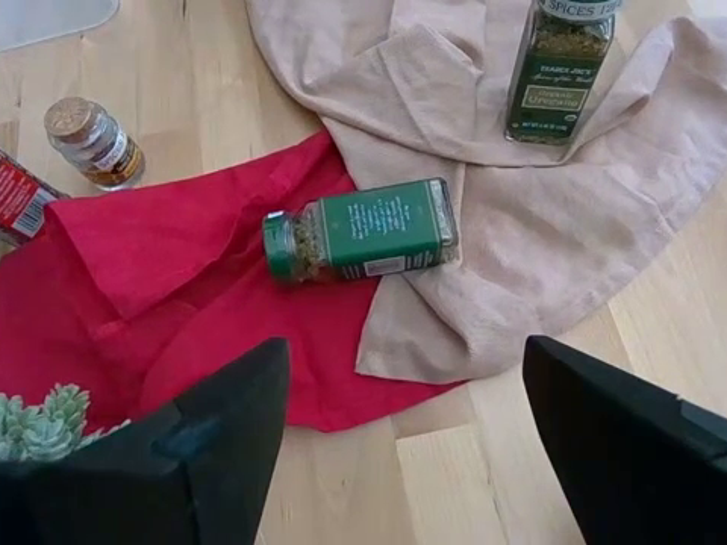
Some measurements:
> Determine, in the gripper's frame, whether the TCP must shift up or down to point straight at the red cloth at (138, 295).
Down
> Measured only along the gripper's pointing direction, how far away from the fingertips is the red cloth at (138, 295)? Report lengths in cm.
16.6 cm
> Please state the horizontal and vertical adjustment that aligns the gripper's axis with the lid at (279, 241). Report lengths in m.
Left by 0.059 m, then down by 0.027 m
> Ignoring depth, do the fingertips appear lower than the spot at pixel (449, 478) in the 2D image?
No
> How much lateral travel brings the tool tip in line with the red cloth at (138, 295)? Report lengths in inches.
Left by 5.5 in
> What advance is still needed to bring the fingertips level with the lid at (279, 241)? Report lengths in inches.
6.9 in
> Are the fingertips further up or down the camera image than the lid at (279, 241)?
Down
